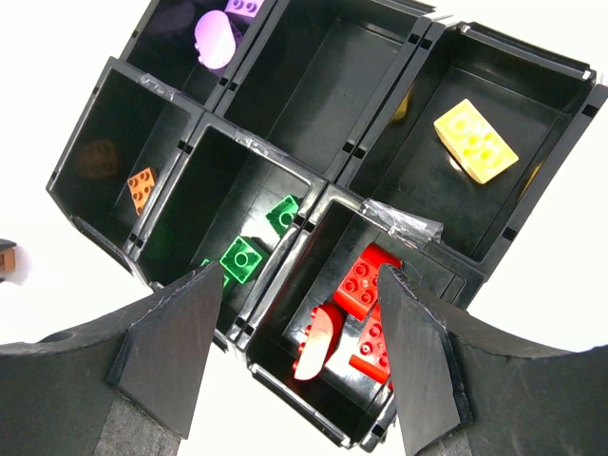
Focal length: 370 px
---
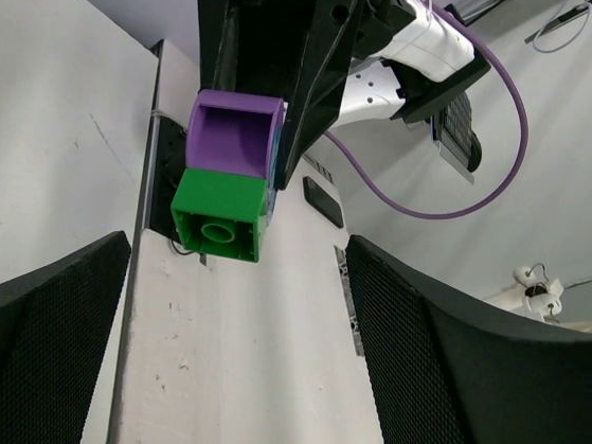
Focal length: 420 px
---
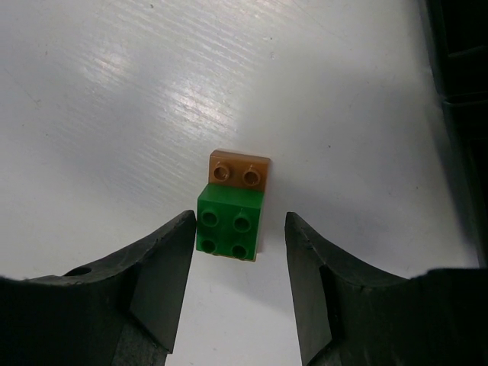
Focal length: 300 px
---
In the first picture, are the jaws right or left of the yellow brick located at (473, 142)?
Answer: Left
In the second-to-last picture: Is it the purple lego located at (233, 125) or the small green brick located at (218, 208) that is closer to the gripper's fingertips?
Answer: The small green brick
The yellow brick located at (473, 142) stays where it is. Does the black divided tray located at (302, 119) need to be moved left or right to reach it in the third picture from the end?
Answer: Right
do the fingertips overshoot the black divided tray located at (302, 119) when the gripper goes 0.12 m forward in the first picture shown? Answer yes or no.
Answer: No
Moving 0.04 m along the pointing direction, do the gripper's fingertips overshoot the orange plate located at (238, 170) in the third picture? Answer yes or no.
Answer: Yes
